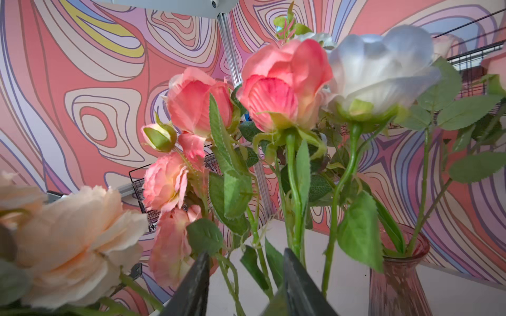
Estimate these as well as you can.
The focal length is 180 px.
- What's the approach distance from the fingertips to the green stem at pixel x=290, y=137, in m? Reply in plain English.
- Moving straight along its axis, the tool tip reaches the level of the green stem at pixel x=290, y=137 after 0.059 metres.
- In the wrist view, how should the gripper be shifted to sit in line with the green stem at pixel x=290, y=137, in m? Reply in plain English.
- The planar move that aligns the end effector with the green stem at pixel x=290, y=137 is 0.037 metres to the right and 0.042 metres up.
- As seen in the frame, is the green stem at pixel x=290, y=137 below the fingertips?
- No.
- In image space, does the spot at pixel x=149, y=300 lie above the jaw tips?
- No.
